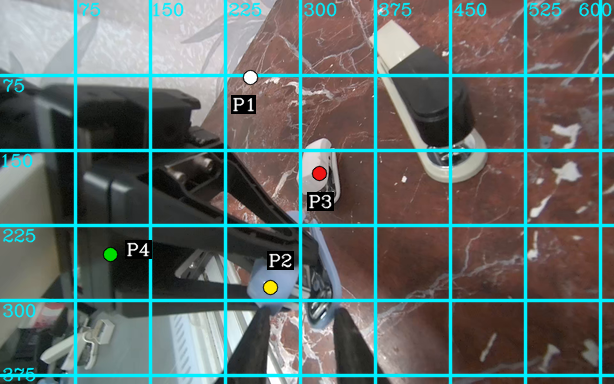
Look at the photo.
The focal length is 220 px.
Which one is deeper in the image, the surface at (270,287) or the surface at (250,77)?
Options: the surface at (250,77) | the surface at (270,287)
the surface at (250,77)
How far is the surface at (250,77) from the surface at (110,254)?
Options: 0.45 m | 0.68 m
0.45 m
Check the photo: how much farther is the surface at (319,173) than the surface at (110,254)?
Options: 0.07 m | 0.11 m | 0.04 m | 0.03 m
0.11 m
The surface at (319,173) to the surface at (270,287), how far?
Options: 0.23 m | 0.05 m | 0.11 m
0.11 m
